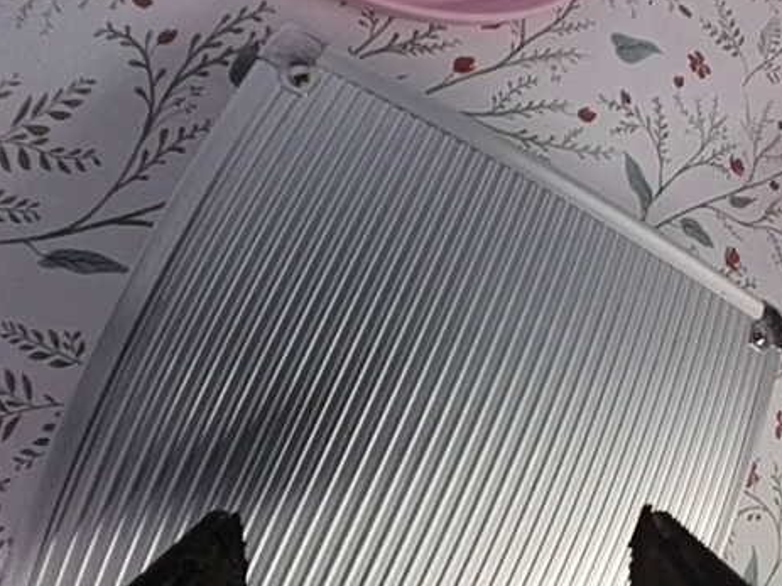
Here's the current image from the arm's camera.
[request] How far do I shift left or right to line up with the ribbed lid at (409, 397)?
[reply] Something like 0.7 cm left.
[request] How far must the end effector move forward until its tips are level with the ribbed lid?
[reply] Approximately 5.2 cm.
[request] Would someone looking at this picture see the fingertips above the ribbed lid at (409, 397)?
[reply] No.
